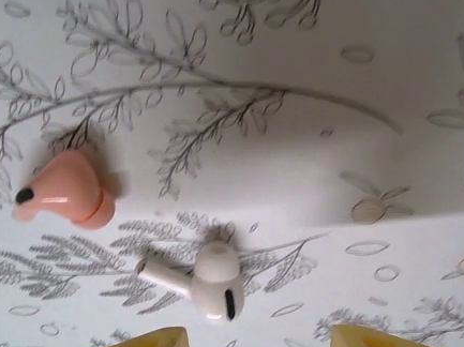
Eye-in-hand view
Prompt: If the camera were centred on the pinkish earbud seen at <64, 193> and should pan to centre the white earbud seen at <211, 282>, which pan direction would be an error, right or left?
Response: left

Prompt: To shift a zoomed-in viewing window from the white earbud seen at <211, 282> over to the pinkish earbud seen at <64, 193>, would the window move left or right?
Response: left

